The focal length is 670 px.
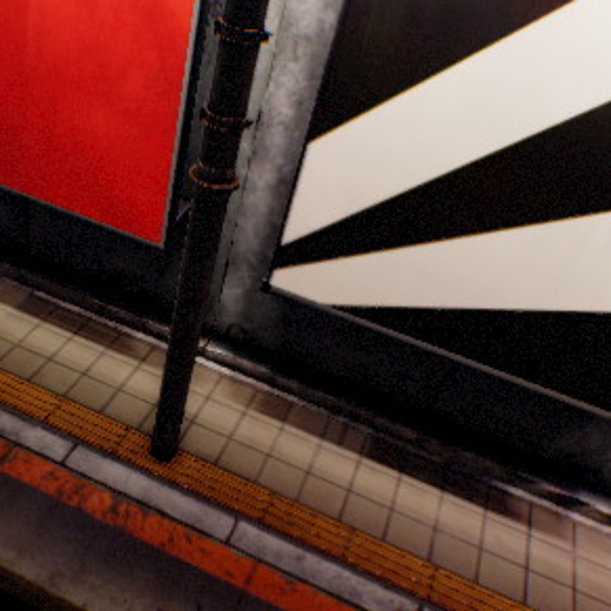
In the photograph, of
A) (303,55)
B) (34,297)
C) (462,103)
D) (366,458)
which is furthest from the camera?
(34,297)

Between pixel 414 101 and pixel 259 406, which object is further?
pixel 259 406

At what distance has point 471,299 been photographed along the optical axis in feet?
14.9

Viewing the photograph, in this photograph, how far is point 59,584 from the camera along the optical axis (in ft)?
13.2

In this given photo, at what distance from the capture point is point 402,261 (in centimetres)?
455

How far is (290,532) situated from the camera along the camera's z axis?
4.84 metres

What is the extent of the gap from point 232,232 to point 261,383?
4.68ft

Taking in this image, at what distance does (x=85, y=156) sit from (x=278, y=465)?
2805 millimetres

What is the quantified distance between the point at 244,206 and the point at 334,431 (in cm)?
206

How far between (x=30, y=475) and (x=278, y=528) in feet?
6.14

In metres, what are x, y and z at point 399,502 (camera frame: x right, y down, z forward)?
(0.71, 1.58, 5.40)

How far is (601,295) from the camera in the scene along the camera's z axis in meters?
4.33

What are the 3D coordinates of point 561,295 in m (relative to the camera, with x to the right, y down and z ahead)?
(1.49, -0.04, 4.39)

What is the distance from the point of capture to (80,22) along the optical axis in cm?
430

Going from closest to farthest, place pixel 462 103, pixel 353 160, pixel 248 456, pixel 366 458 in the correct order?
pixel 462 103
pixel 353 160
pixel 248 456
pixel 366 458

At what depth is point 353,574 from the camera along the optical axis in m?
4.74

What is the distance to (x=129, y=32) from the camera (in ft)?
14.0

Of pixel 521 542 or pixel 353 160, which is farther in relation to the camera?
pixel 521 542

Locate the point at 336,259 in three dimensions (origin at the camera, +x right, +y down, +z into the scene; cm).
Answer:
(18, -29, 467)

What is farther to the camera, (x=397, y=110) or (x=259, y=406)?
(x=259, y=406)

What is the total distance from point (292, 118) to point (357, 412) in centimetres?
253

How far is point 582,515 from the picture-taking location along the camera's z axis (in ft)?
19.1

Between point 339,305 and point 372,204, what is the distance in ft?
2.57
